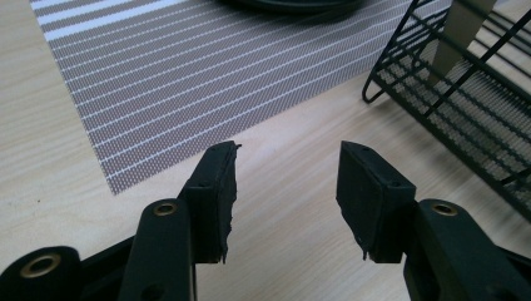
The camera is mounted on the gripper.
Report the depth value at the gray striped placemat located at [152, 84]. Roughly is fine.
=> 200 mm
